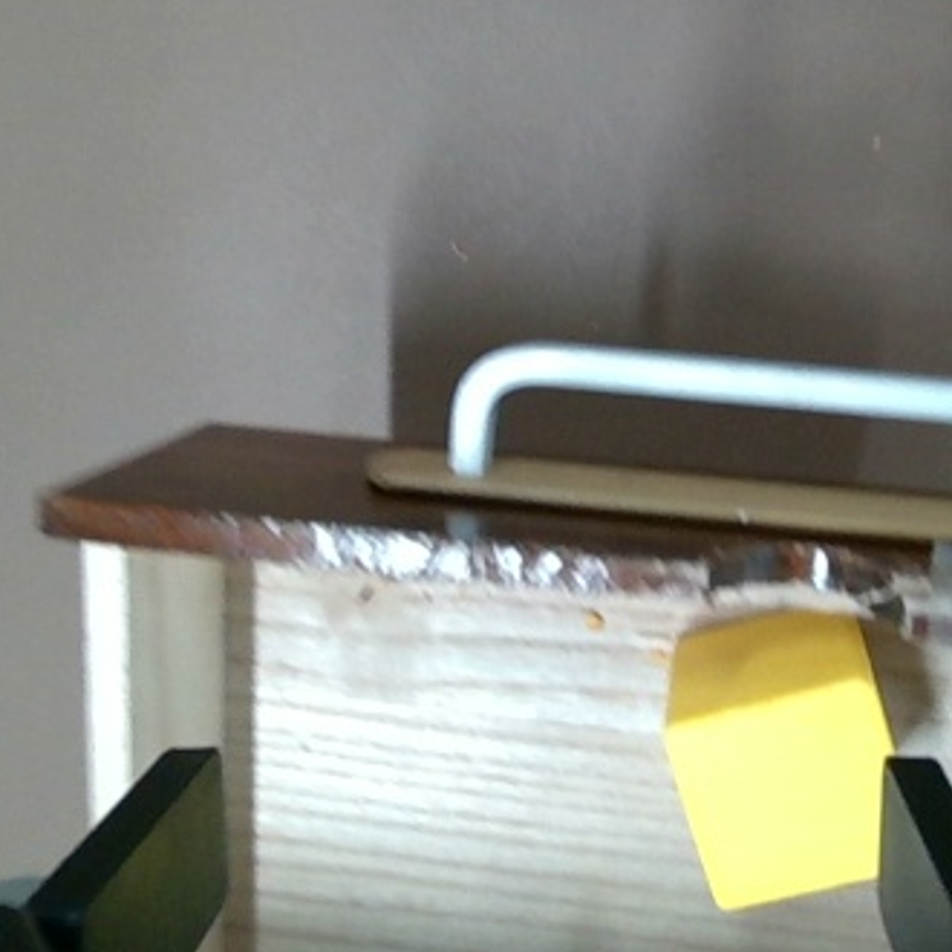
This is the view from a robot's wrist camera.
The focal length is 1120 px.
Does the block lie left or right of the jaws?
I'd say right.
Sideways adjustment for the white bar handle? Report lengths in cm.
Looks like 1.3 cm to the left.
Does pointing the jaws straight at the white bar handle require an upward or a downward shift in the gripper camera image?
Up, toward the white bar handle.
what depth is the white bar handle at
Report lengths in cm.
26.0 cm or so.
